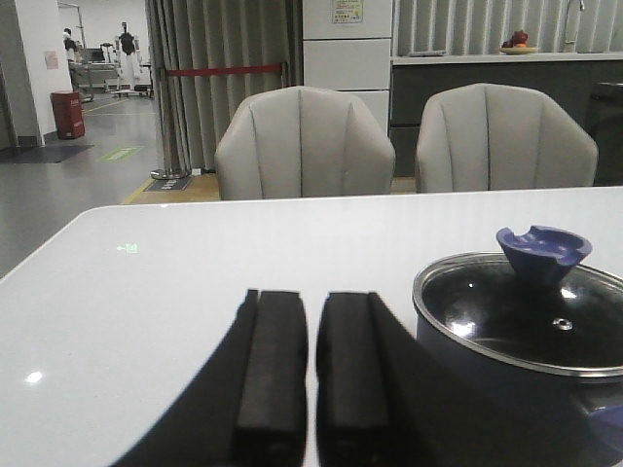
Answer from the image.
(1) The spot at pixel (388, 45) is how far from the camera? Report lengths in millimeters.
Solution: Its depth is about 2948 millimeters.
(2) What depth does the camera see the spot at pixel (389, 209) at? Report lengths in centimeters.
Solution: 82.6 centimeters, roughly.
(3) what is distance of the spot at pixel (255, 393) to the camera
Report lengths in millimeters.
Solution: Around 77 millimeters.
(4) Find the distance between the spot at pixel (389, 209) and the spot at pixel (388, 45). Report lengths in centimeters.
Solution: Looks like 237.8 centimeters.
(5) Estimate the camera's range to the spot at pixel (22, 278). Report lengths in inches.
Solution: About 23.5 inches.
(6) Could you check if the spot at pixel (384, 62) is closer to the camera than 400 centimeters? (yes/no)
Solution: Yes
